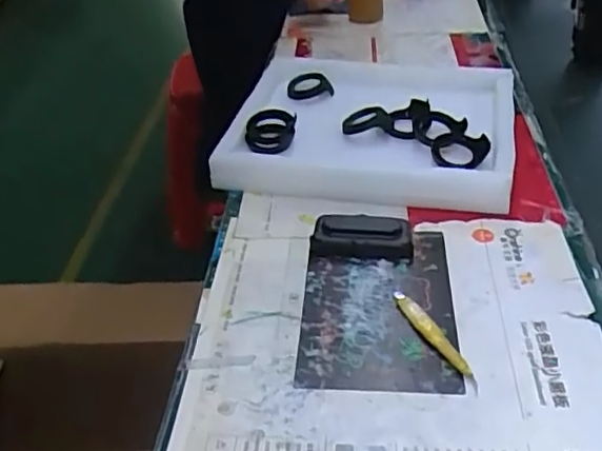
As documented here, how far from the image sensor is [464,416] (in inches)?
20.21

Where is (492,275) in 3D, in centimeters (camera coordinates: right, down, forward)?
(19.3, 5.0, 63.5)

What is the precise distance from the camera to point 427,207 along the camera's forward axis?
724 mm

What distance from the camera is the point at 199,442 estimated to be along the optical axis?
1.678 feet

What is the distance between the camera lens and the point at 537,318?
1.929 ft

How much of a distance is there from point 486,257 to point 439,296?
0.077 metres

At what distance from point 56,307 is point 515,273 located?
96.5cm

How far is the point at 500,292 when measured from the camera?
0.616 m

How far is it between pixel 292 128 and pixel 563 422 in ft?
1.591

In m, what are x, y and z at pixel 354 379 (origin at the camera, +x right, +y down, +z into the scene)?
(0.046, 0.134, 0.549)

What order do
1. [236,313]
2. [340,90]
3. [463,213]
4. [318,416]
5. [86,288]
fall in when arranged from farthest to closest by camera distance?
[86,288] > [340,90] > [463,213] > [236,313] > [318,416]

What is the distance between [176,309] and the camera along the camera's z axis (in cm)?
121.9

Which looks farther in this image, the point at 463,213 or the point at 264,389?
the point at 463,213

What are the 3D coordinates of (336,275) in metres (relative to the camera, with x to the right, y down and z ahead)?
(0.037, 0.052, 0.654)

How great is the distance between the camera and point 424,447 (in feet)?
1.623

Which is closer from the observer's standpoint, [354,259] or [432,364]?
[432,364]

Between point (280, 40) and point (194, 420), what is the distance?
0.866 metres

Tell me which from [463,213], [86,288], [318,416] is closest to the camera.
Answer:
[318,416]

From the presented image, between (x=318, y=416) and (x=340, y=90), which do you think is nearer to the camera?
(x=318, y=416)

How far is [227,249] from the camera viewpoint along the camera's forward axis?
70.3 centimetres

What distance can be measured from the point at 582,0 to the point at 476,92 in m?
0.220

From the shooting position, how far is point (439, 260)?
65.6 centimetres

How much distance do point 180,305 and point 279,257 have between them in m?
0.598
